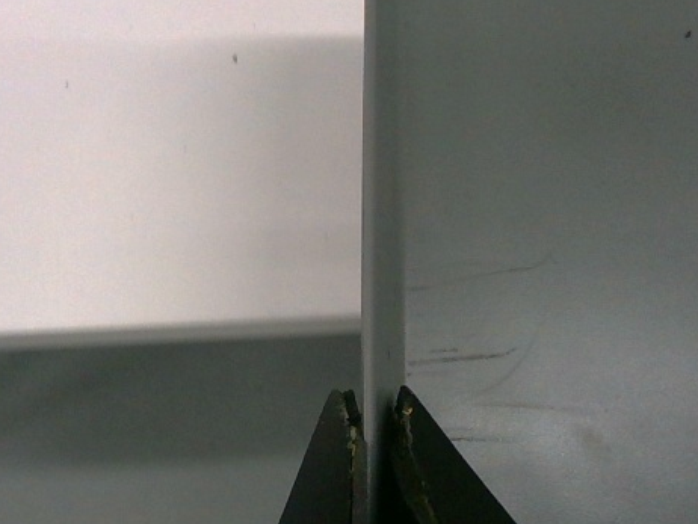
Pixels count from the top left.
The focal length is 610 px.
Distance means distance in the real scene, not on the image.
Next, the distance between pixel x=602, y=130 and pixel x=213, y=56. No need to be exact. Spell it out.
Twenty-two centimetres.
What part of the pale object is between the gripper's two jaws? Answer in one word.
Edge
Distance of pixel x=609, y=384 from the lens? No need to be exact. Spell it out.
Eleven centimetres.
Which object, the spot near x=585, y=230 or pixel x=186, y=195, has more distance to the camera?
Pixel x=186, y=195.
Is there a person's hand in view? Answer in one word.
No
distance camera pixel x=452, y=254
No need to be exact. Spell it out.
Twelve centimetres.
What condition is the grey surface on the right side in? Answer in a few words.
Scuffed with dark marks
